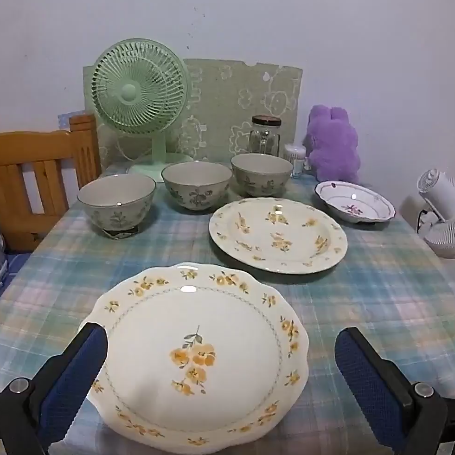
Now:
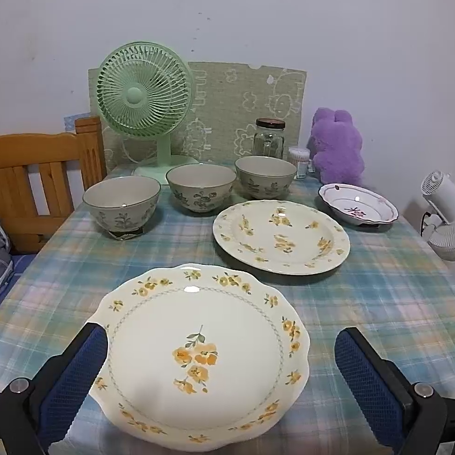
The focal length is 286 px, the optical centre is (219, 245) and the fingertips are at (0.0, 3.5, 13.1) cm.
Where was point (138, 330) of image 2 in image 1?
[134, 331]
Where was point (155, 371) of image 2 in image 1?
[152, 372]
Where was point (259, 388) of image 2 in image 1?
[257, 389]
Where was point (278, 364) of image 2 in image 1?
[276, 365]
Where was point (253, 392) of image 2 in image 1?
[251, 393]
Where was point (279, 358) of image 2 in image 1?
[278, 358]
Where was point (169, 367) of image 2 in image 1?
[166, 368]
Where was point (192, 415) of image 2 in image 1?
[190, 416]
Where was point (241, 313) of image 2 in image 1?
[239, 313]
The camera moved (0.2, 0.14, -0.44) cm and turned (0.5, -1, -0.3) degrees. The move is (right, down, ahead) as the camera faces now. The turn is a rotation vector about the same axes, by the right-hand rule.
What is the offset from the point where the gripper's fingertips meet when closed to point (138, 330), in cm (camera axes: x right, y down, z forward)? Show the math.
In image 1: (134, 331)
Lens distortion: small
Corrected for the turn = (134, 331) rotated by (-0.5, 1, 0.3) degrees = (139, 333)
Shift in y = 333 − 330 = 3 px, too small to triangulate
Depth ≈ 28.0 cm
Right of the camera ≈ -8.5 cm
Down from the camera ≈ 8.9 cm
From the fingertips = (right, down, depth) − fingertips = (-8.5, 8.9, 28.0) − (0.0, 3.5, 13.1) = (-8.5, 5.4, 14.9) cm
Between the fingers? no
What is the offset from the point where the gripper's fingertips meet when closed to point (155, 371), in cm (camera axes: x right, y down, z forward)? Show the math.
In image 1: (152, 372)
Lens distortion: too large to triangulate
Depth ≈ 24.5 cm
Right of the camera ≈ -6.1 cm
Down from the camera ≈ 11.9 cm
From the fingertips = (right, down, depth) − fingertips = (-6.1, 11.9, 24.5) − (0.0, 3.5, 13.1) = (-6.1, 8.4, 11.4) cm
Between the fingers? no
